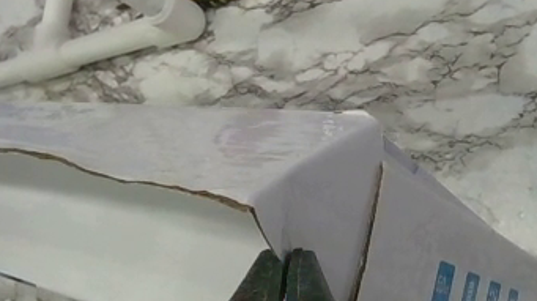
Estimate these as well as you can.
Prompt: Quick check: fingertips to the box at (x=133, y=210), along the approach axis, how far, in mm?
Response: About 56 millimeters.

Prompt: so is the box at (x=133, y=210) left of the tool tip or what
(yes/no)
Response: yes

